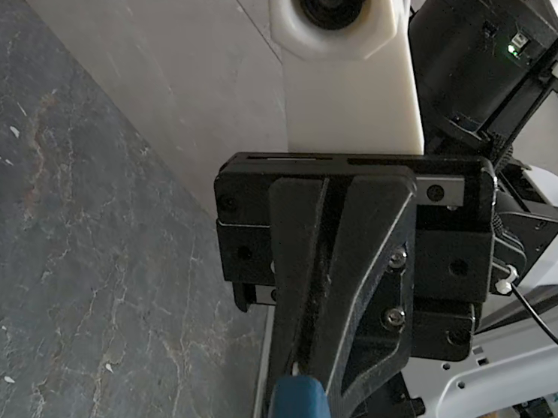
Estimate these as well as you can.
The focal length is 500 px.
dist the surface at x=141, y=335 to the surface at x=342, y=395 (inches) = 12.7
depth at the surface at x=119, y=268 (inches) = 17.6
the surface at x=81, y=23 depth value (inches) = 25.0
